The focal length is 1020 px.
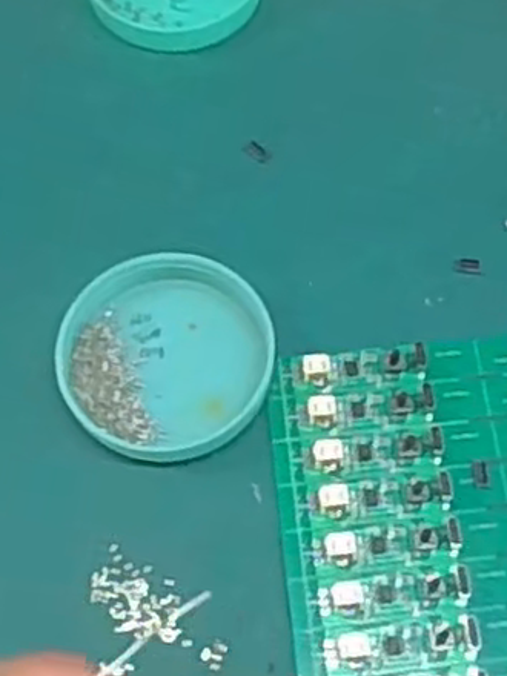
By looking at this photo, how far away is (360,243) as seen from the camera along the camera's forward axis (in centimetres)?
34.5

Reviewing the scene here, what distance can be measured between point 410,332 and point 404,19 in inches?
5.14

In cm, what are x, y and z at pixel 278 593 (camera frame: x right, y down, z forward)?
(0.7, 7.3, 29.5)

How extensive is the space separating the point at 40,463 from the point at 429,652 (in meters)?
0.126

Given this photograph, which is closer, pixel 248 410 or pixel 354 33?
pixel 248 410

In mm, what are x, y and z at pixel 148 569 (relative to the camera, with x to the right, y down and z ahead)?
(-30, 66, 299)

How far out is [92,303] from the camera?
324 mm

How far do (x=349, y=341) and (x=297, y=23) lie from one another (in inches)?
5.18

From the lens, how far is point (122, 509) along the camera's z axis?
30.5cm

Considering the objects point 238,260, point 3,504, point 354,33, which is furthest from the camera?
point 354,33

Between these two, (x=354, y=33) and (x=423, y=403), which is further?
(x=354, y=33)

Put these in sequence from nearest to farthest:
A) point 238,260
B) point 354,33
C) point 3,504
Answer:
point 3,504 → point 238,260 → point 354,33

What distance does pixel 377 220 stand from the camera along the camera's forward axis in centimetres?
34.8

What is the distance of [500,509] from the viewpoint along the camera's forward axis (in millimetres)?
303

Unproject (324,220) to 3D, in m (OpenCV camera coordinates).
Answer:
(0.025, -0.040, 0.350)

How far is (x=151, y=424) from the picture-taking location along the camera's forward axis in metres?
0.315

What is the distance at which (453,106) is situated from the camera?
0.366 metres

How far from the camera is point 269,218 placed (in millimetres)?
351

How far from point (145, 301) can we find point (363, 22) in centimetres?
14.0

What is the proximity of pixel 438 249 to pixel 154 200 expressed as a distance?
99 millimetres

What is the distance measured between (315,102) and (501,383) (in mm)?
124

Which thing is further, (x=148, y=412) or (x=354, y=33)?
(x=354, y=33)

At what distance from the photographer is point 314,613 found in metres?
0.291
